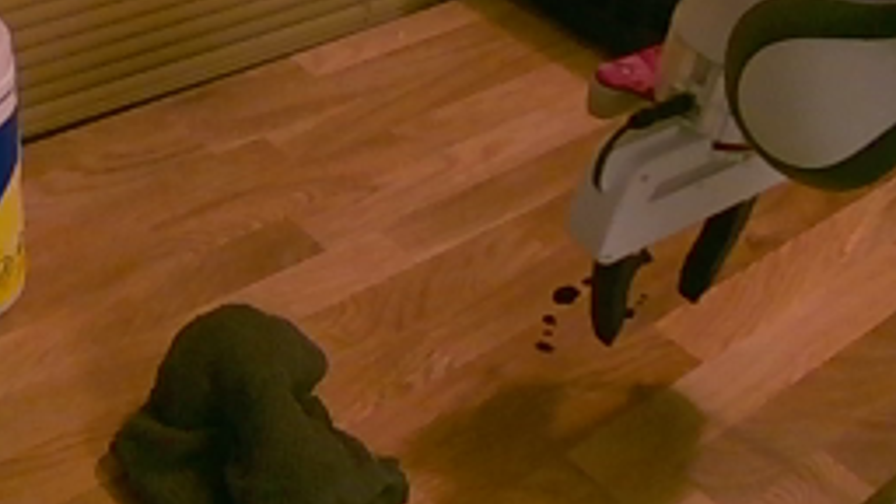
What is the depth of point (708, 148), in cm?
80.7
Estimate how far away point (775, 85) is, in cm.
64.6
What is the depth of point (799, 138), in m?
0.65
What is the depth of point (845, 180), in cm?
64.7
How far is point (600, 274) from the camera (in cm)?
87.0
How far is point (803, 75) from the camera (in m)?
0.64
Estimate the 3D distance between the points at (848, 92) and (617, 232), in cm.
20.0
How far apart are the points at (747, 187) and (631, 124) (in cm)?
13.8
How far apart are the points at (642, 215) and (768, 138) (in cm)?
15.6
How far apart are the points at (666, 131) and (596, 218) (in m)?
0.06
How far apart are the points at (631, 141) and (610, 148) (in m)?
0.02
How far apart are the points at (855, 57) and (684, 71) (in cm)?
16.8
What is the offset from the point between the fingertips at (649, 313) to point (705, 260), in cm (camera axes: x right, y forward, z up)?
3.7, 0.0, 3.5
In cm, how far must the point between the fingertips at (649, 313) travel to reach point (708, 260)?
5.3
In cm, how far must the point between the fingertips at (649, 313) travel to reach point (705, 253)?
5.4
